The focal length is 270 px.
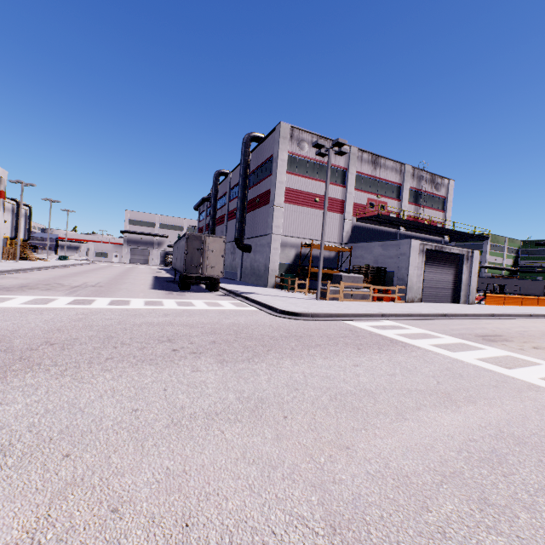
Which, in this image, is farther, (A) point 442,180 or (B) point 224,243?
(A) point 442,180

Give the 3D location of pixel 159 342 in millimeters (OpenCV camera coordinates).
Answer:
(-2835, 1765, 6848)

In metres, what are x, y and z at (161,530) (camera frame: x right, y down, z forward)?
(-0.86, 2.00, 2.12)

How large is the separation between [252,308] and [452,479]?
11.1m

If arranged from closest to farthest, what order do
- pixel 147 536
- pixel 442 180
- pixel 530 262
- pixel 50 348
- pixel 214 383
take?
pixel 147 536 < pixel 214 383 < pixel 50 348 < pixel 442 180 < pixel 530 262

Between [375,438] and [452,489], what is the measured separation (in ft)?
2.98

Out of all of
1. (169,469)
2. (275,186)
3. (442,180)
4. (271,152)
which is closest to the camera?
(169,469)

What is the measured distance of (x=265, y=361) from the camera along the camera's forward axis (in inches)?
241

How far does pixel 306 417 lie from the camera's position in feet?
12.8

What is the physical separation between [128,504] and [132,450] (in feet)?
2.33

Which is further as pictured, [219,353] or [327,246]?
[327,246]

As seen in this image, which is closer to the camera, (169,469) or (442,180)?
(169,469)

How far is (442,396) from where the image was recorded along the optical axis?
5012 millimetres

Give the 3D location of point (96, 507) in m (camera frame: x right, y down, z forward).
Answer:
(-1.46, 1.95, 2.27)

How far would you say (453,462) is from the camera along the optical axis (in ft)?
10.5

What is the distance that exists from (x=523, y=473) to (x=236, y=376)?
4098 mm

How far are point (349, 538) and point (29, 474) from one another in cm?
291

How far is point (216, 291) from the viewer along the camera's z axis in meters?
20.2

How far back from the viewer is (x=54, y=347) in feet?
19.5

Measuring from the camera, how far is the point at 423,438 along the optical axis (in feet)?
11.9

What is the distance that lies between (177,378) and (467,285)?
27274mm

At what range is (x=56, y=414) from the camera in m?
3.51

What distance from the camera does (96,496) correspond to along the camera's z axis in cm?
236
